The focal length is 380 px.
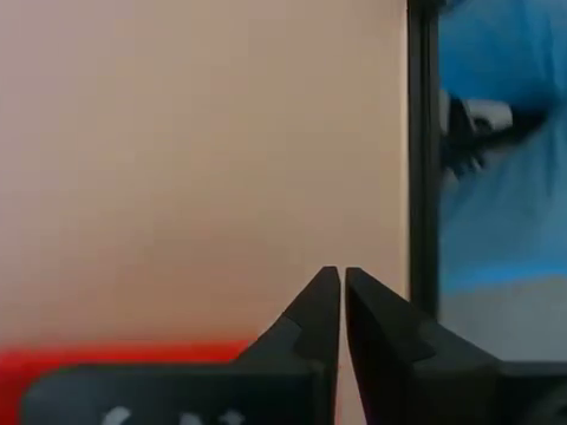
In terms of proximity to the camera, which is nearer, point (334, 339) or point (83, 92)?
point (334, 339)

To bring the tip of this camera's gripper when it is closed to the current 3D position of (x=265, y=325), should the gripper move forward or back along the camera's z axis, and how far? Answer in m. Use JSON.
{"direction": "forward", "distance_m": 0.108}

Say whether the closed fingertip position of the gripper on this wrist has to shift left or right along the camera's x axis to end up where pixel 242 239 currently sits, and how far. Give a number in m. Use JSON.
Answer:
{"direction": "left", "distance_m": 0.040}

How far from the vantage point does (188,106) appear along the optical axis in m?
0.21

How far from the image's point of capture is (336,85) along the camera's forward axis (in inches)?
9.54

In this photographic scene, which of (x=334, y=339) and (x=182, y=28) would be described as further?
(x=182, y=28)

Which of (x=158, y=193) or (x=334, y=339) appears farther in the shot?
(x=158, y=193)

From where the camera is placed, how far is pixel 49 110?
195 millimetres

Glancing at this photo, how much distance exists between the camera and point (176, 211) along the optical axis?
0.682ft

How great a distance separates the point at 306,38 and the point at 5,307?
8.51 inches

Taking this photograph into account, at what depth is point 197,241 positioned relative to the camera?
0.21 metres

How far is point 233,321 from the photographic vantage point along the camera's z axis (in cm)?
21.2

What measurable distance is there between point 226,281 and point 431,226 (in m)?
0.14

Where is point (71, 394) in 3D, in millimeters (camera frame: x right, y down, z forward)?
(-20, 17, 36)

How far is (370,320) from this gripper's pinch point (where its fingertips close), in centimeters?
3.3

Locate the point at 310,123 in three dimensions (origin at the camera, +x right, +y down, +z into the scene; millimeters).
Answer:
(17, -55, 235)

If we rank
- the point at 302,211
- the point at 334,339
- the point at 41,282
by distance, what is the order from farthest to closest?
the point at 302,211 > the point at 41,282 > the point at 334,339

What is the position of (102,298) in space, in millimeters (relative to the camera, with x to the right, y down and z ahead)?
(-89, 42, 194)

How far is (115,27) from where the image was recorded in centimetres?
20.7

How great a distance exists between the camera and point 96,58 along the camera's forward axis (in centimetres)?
20.3

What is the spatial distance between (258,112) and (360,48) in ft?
0.28

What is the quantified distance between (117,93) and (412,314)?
19.0 centimetres

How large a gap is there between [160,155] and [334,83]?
0.12 m

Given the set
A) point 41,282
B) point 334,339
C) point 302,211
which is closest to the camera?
point 334,339

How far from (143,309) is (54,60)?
0.13 m

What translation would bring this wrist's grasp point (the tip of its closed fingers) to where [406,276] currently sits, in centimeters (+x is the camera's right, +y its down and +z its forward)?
(6.4, 2.2, 13.8)

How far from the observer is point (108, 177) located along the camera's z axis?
0.20 m
